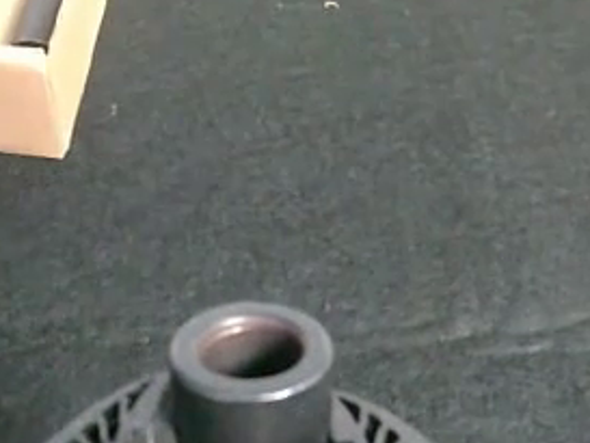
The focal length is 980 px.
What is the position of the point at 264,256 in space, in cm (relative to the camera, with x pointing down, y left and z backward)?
(1.0, 0.9, -28.7)

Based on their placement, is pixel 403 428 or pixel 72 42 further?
pixel 72 42

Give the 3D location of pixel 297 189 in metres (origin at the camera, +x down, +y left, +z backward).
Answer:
(-0.010, -0.001, -0.302)

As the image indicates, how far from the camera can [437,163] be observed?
1.027 ft

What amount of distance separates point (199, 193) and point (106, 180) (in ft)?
0.094

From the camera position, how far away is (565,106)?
33.4cm

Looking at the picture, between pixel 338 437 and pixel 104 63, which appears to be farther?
pixel 104 63

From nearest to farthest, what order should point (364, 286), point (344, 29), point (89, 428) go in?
point (89, 428) < point (364, 286) < point (344, 29)

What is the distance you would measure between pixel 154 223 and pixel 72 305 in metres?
0.036

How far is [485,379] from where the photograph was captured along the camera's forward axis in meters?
0.269

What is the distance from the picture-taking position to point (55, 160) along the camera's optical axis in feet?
0.991

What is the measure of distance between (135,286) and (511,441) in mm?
112

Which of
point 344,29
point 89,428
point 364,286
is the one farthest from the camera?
point 344,29

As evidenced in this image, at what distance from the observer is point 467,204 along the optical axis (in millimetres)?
305

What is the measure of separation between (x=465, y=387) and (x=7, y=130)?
0.153 metres

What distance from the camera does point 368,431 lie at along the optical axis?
0.121 meters

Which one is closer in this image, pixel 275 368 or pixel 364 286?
pixel 275 368

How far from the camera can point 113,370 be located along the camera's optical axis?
0.262 metres

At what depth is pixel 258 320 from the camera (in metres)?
0.123

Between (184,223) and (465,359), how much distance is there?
91mm

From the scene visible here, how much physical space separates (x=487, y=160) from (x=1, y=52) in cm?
15.2

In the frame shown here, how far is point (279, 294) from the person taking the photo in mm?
280

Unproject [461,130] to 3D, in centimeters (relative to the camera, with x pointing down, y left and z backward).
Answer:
(-3.0, -5.4, -32.2)
